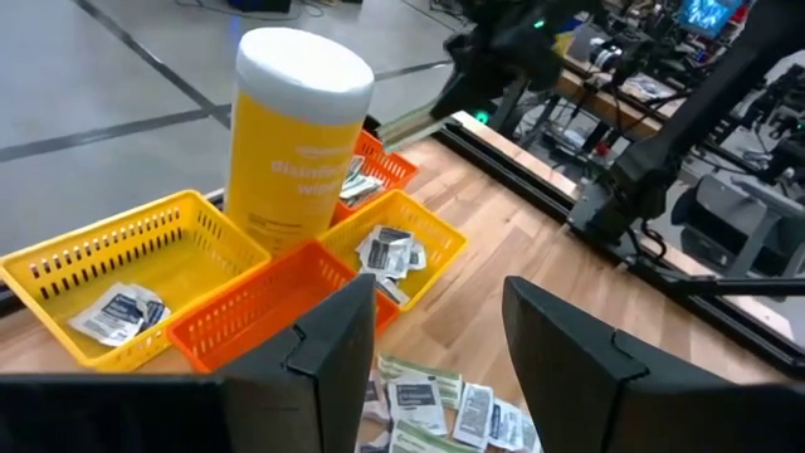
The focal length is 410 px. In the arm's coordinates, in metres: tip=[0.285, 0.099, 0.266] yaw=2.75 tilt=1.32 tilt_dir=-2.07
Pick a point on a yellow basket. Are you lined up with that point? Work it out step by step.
Yellow basket: pixel (169, 246)
Spot straight below the gripper: below the image
Error right in the image ≈ -0.163 m
Error up in the image ≈ 0.231 m
Image right, in the arm's axes = (cos(yaw), sin(yaw)) = (cos(2.75), sin(2.75)) = (-0.924, 0.382)
Image up, in the arm's axes = (-sin(yaw), cos(yaw)) = (-0.382, -0.924)
Move = error right × image right + error up × image up = -0.163 × (-0.924, 0.382) + 0.231 × (-0.382, -0.924) = (0.062, -0.276) m
Goal = tip + move = (0.285, 0.099) + (0.062, -0.276) = (0.347, -0.177) m
Length of the move = √(0.062² + (-0.276)²) = 0.283 m
Lined up (within 0.02 m)? 0.283 ≥ 0.02, so no
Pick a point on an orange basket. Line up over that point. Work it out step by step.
Orange basket: pixel (244, 313)
Spot straight below the gripper: below the image
Error right in the image ≈ -0.072 m
Error up in the image ≈ 0.166 m
Image right, in the arm's axes = (cos(yaw), sin(yaw)) = (cos(2.75), sin(2.75)) = (-0.924, 0.382)
Image up, in the arm's axes = (-sin(yaw), cos(yaw)) = (-0.382, -0.924)
Move = error right × image right + error up × image up = -0.072 × (-0.924, 0.382) + 0.166 × (-0.382, -0.924) = (0.003, -0.181) m
Goal = tip + move = (0.285, 0.099) + (0.003, -0.181) = (0.288, -0.082) m
Length of the move = √(0.003² + (-0.181)²) = 0.181 m
Lined up already (within 0.02 m)? 0.181 ≥ 0.02, so no
